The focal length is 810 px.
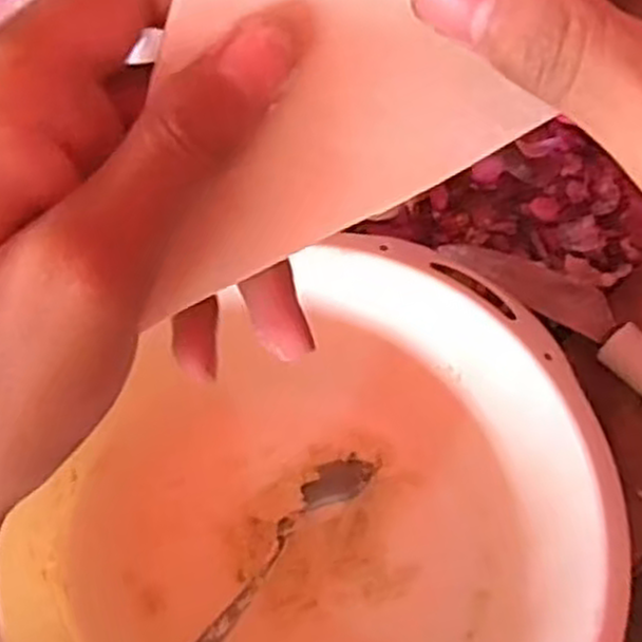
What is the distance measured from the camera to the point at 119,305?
0.144 metres

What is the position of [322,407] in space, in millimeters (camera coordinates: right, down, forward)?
(0, 44, 410)

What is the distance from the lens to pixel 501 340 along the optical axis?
33.2 cm

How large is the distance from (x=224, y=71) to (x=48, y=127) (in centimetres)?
3.4

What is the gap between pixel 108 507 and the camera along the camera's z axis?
0.374 meters

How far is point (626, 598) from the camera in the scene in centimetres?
28.9

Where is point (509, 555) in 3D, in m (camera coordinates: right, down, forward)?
(0.084, 0.105, 0.358)

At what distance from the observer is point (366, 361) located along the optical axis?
1.337 feet

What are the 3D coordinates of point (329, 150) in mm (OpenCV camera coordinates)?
(1, -36, 179)

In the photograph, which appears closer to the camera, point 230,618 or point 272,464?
point 230,618

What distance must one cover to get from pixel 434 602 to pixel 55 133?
0.985ft

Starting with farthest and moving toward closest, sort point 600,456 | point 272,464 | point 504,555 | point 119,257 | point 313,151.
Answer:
point 272,464
point 504,555
point 600,456
point 313,151
point 119,257

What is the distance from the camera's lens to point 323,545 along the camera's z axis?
0.362 metres

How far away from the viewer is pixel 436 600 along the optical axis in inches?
14.83

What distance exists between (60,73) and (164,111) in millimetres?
19

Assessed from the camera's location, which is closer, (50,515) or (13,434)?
(13,434)

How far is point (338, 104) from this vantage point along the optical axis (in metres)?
0.176

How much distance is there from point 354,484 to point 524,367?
0.329ft

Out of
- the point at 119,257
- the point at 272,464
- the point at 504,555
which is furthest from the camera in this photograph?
the point at 272,464

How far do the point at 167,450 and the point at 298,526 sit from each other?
80 mm

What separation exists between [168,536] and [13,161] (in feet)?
0.905

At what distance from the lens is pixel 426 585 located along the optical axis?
0.381m

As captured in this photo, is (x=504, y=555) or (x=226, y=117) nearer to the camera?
(x=226, y=117)
